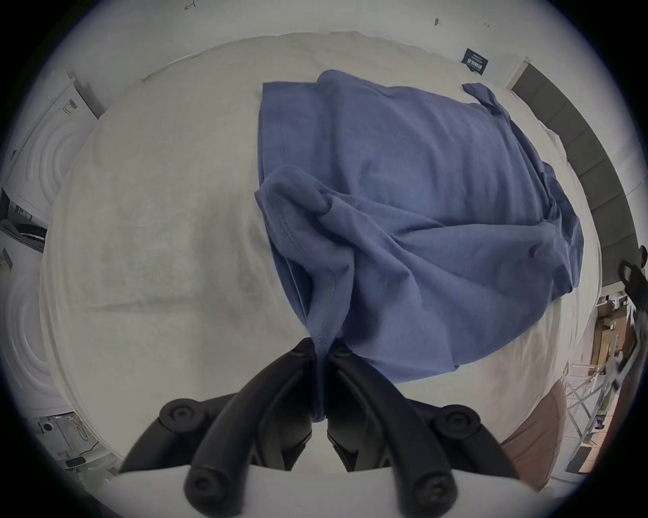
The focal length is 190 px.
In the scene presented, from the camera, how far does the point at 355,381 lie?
6.5 centimetres

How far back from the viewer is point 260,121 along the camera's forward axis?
0.165m

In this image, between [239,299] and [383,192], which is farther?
[383,192]

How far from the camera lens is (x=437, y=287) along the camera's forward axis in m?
0.132

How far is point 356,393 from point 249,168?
17.9 cm

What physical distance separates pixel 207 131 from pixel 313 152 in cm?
13.7

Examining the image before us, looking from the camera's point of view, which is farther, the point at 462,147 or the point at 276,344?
the point at 462,147

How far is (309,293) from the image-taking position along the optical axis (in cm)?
12.5

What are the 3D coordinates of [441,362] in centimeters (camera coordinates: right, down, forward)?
(9.3, 8.1, 11.9)

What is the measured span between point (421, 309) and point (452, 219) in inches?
3.68

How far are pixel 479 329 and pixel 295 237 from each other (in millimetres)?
176

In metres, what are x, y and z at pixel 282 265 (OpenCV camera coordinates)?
(-0.029, 0.004, 0.133)

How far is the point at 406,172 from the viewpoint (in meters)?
0.156

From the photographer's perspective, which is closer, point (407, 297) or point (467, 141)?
point (407, 297)

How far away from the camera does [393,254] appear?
13.1 centimetres

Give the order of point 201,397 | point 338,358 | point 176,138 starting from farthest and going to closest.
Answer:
point 176,138 → point 201,397 → point 338,358

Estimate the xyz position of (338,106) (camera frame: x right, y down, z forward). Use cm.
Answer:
(1.6, -17.0, 16.7)

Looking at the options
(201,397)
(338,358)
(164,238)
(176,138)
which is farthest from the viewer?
(176,138)

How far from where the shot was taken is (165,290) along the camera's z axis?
123mm

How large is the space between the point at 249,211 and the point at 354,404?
0.472ft

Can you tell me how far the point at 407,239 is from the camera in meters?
0.136

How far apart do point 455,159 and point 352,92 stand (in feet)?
0.478

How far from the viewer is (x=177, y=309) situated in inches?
4.75
